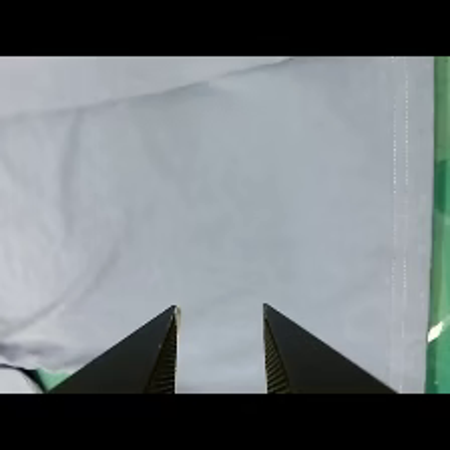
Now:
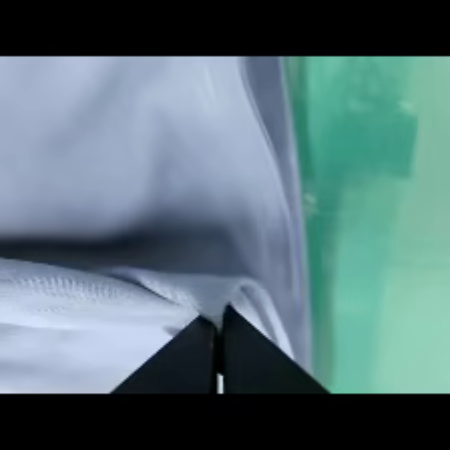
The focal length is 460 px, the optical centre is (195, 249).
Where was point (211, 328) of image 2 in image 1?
on the gripper
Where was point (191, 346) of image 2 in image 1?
on the gripper
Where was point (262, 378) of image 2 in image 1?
on the gripper
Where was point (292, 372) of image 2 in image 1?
on the gripper
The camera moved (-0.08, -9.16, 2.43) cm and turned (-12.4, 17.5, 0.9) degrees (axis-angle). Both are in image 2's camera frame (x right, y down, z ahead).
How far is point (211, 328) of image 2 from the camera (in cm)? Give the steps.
In image 1: it moves with the camera, so can't triangulate
Depth ~ 14.3 cm
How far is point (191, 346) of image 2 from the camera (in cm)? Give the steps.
In image 1: it moves with the camera, so can't triangulate
Depth ~ 12.9 cm
